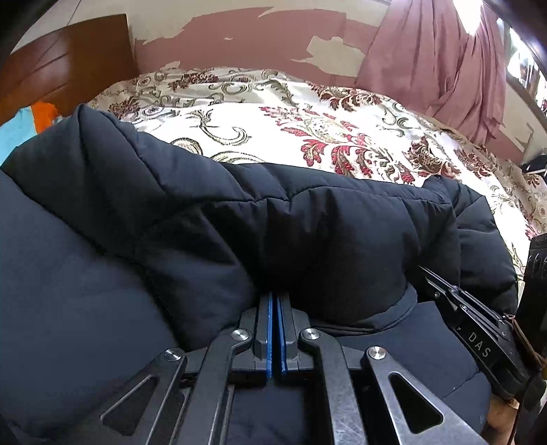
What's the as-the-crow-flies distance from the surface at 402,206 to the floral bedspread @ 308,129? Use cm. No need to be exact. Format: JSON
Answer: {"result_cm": 13}
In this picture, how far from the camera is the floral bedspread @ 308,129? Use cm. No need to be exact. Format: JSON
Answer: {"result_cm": 21}
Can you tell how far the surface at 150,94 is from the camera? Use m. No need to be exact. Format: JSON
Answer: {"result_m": 0.56}
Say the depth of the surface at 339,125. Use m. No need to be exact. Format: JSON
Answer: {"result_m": 0.24}
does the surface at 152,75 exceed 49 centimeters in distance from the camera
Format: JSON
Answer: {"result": true}
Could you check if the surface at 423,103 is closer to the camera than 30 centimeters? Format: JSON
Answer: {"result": false}
